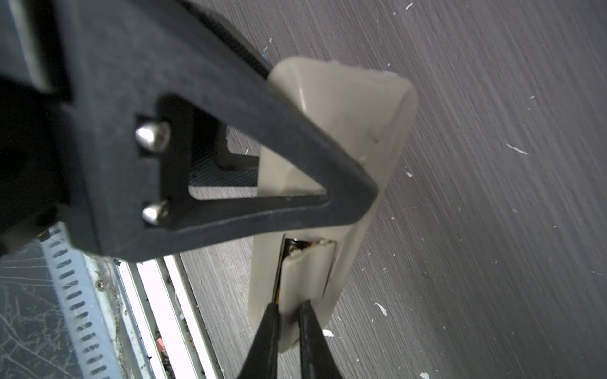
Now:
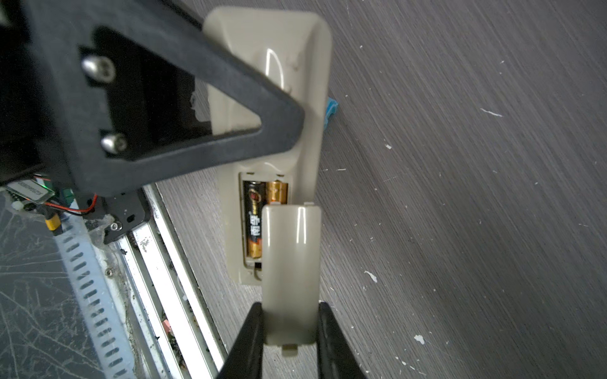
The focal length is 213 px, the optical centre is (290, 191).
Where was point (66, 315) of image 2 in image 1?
[49, 328]
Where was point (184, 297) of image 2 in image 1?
[181, 316]
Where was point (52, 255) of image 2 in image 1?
[36, 260]
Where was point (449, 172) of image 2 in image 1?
[469, 207]
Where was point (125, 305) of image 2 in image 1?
[116, 321]
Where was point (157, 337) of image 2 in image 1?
[149, 357]
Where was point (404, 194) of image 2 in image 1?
[421, 225]
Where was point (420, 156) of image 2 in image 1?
[441, 187]
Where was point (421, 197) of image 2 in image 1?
[439, 231]
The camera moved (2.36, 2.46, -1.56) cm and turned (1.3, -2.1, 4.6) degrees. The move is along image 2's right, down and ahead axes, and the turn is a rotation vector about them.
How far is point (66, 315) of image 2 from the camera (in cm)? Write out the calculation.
Match in image 1: (49, 328)
Lens distortion: small, but non-square pixels can throw off triangulation
Depth ≈ 24.3 cm
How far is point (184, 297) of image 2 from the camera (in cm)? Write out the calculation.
Match in image 1: (181, 316)
Lens distortion: small, but non-square pixels can throw off triangulation
Depth ≈ 24.2 cm
